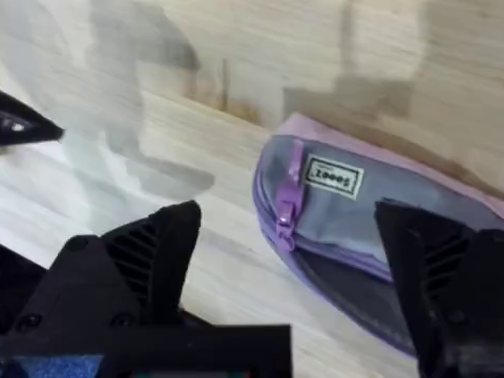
what length is the small white label
roughly 3.8 cm
Could a parallel gripper set to 4.2 cm close around the small white label?
yes
what is distance of the small white label to the camera
roughly 25.9 cm
